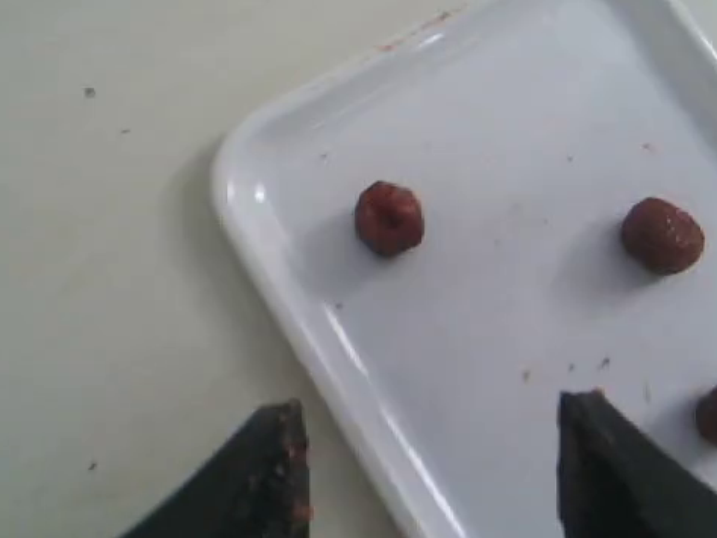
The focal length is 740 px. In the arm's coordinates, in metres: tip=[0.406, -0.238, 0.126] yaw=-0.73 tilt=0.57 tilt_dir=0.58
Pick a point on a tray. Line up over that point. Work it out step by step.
Tray: at (554, 102)
Spot straight below the gripper: (358, 422)
Error right in the picture: about 0.078 m
Error up in the picture: about 0.125 m
Picture right, in the arm's axes = (cos(yaw), sin(yaw)) = (cos(-0.73), sin(-0.73)) = (0.745, -0.667)
Picture up, in the arm's axes = (-sin(yaw), cos(yaw)) = (0.667, 0.745)
Move = error right * picture right + error up * picture up = 0.078 * (0.745, -0.667) + 0.125 * (0.667, 0.745) = (0.141, 0.041) m
Goal = tip + move = (0.406, -0.238) + (0.141, 0.041) = (0.547, -0.197) m
Length of the move = sqrt(0.141^2 + 0.041^2) = 0.147 m
Lined up before the move (within 0.02 m)? 0.147 >= 0.02, so no
